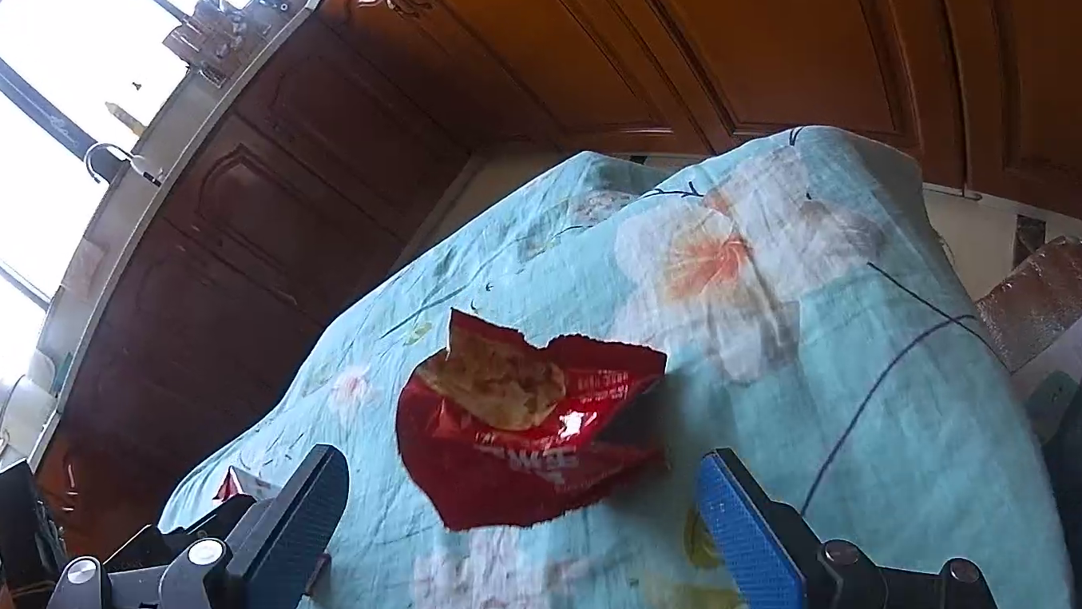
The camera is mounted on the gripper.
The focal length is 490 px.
Width-wise, the torn red snack bag located at 509,432 comes in at 0.052 m.
The z-distance from the camera to the torn red snack bag located at 509,432 is 0.122 m.
